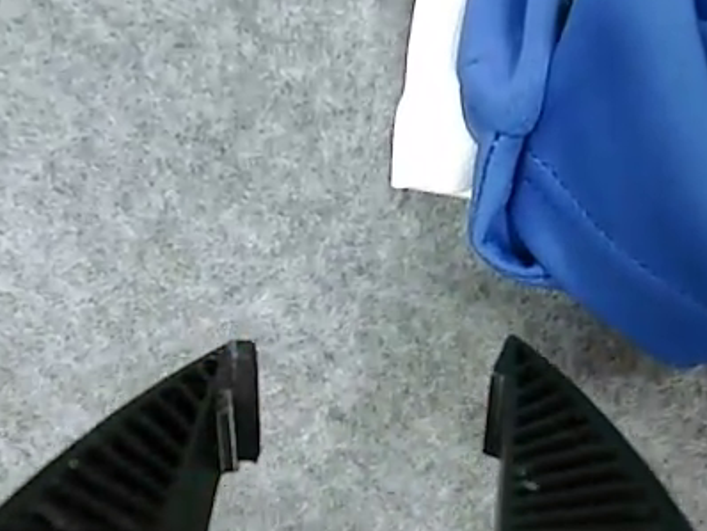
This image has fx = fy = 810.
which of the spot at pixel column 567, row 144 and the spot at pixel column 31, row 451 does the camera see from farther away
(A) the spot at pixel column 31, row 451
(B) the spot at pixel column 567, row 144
A
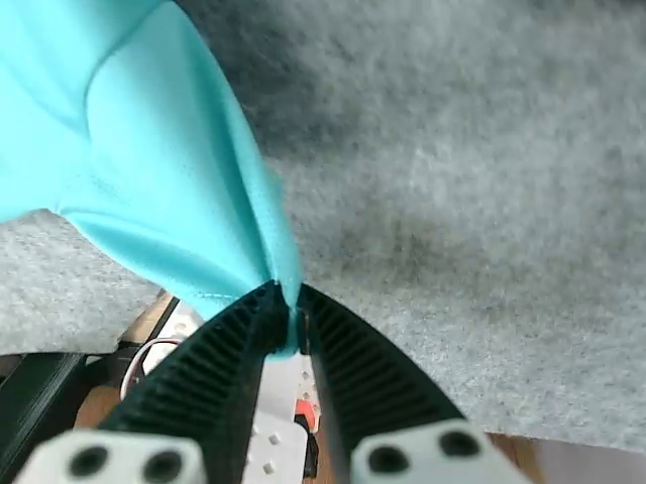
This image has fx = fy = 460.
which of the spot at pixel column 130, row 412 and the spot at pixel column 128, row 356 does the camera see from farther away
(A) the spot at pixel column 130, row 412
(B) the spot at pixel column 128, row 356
B
